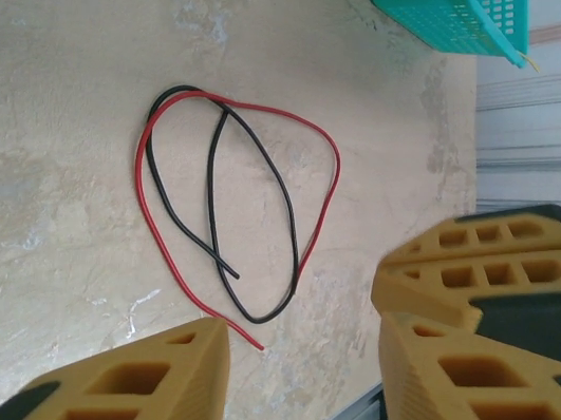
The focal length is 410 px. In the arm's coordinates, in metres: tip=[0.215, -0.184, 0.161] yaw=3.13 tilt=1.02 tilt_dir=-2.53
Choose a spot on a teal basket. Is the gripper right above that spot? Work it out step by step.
Teal basket: pixel (466, 4)
Where the gripper would land: (40, 269)
Error right in the picture ~ 0.275 m
Error up in the picture ~ 0.200 m
Picture right, in the arm's axes = (cos(yaw), sin(yaw)) = (cos(3.13), sin(3.13)) = (-1.000, 0.012)
Picture up, in the arm's axes = (-sin(yaw), cos(yaw)) = (-0.012, -1.000)
Move = error right * picture right + error up * picture up = 0.275 * (-1.000, 0.012) + 0.200 * (-0.012, -1.000) = (-0.277, -0.197) m
Target = tip + move = (0.215, -0.184) + (-0.277, -0.197) = (-0.062, -0.381) m
Distance to move = sqrt((-0.277)**2 + (-0.197)**2) = 0.340 m
Lined up (within 0.02 m)? 0.340 >= 0.02, so no
